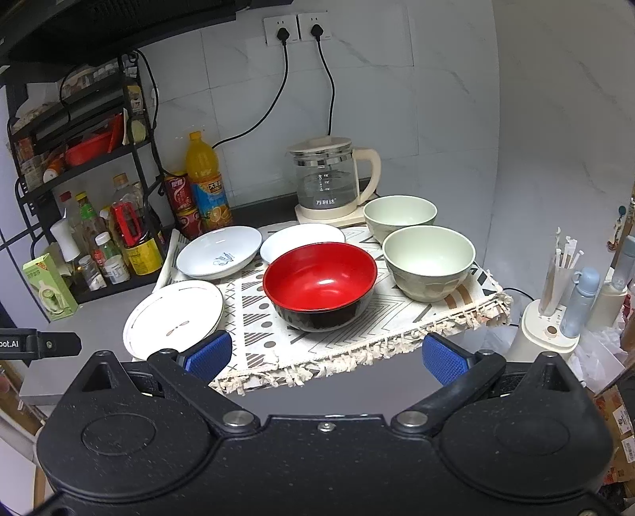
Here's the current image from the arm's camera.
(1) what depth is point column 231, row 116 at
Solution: around 67 centimetres
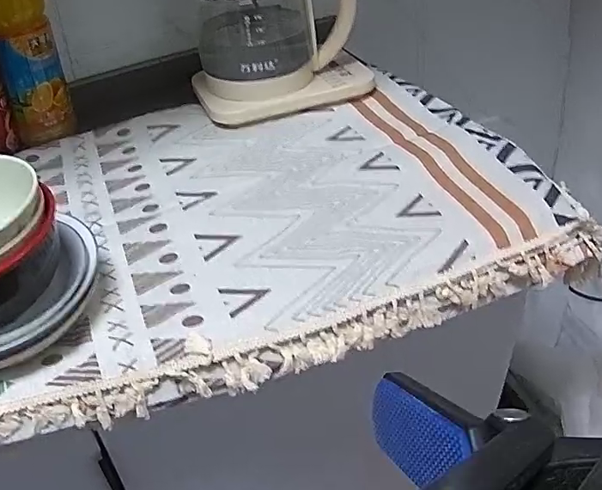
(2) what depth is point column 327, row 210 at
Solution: around 63 centimetres
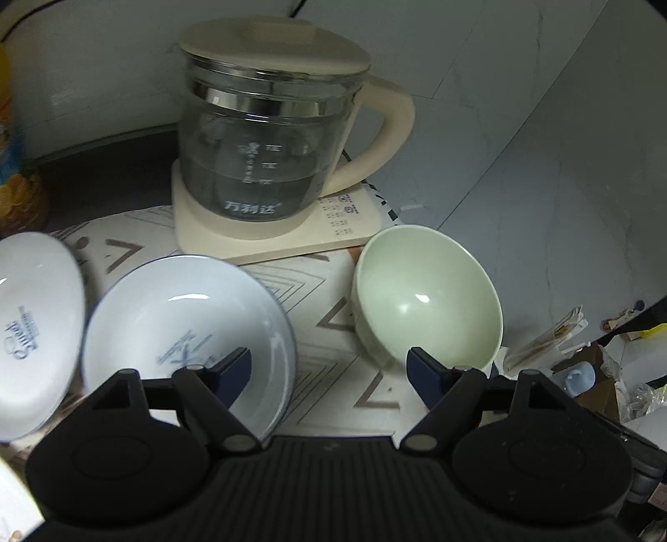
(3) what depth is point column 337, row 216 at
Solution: around 33 centimetres
